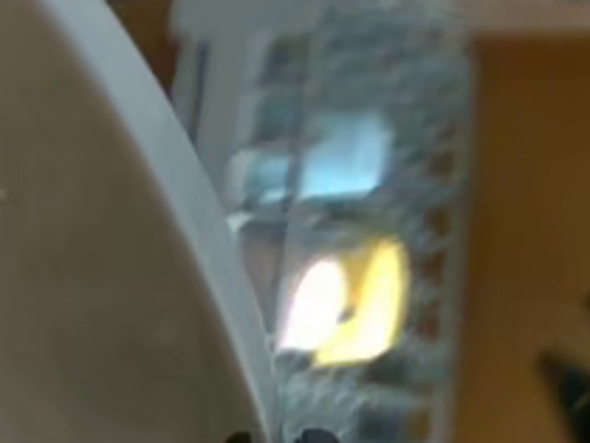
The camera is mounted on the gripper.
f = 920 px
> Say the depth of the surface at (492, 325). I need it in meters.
approximately 0.946 m
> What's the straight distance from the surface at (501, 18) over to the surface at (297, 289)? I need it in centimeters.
approximately 57.8 cm
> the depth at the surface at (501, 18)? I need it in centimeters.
approximately 104.6 cm
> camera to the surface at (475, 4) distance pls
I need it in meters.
approximately 1.031 m
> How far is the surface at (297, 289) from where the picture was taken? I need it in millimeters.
approximately 597 mm
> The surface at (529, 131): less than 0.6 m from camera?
no
